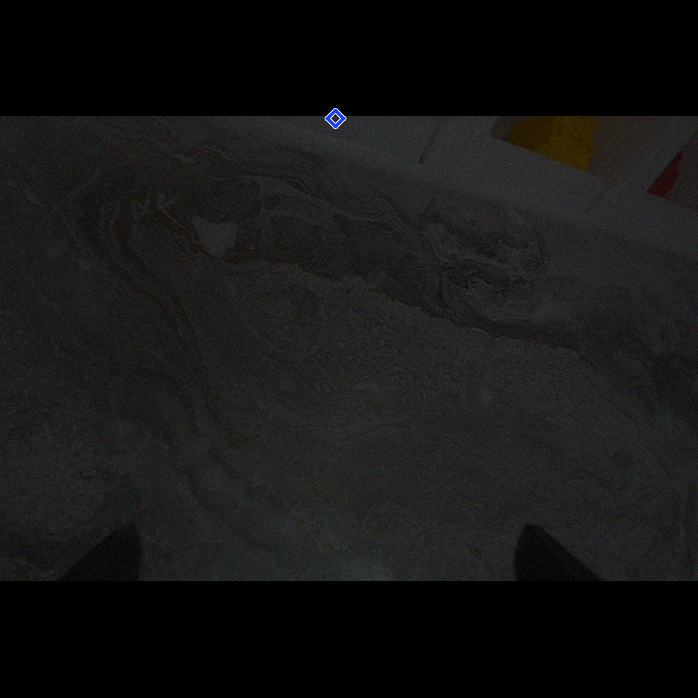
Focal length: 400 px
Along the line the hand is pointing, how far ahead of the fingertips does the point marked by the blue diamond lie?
~13.6 centimeters
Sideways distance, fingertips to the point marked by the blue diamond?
0.6 centimeters right
